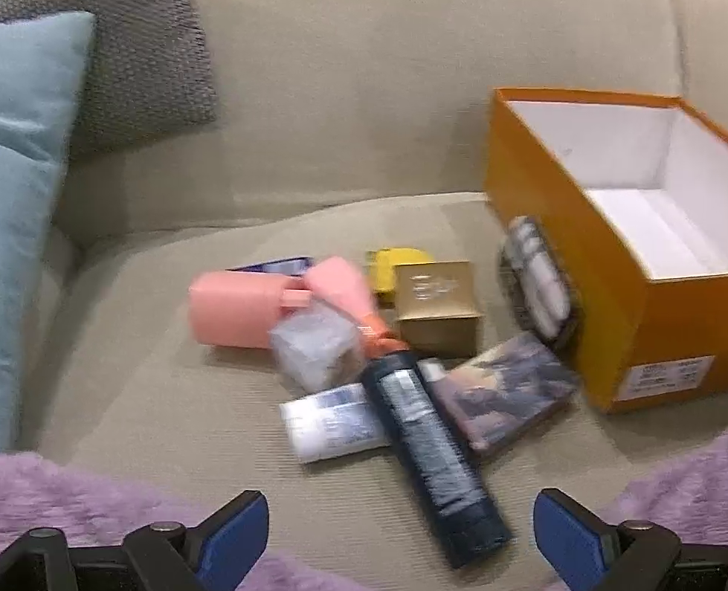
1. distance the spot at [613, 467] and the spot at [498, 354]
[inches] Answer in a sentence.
The vector from the spot at [613, 467] to the spot at [498, 354] has a length of 4.3 in.
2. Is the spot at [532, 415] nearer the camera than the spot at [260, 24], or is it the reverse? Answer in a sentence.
Measured from the camera, the closer of the spot at [532, 415] and the spot at [260, 24] is the spot at [532, 415].
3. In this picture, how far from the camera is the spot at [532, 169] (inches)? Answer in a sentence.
The spot at [532, 169] is at a depth of 16.1 in.
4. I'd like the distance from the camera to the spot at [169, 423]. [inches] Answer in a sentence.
The estimated depth of the spot at [169, 423] from the camera is 14.8 in.
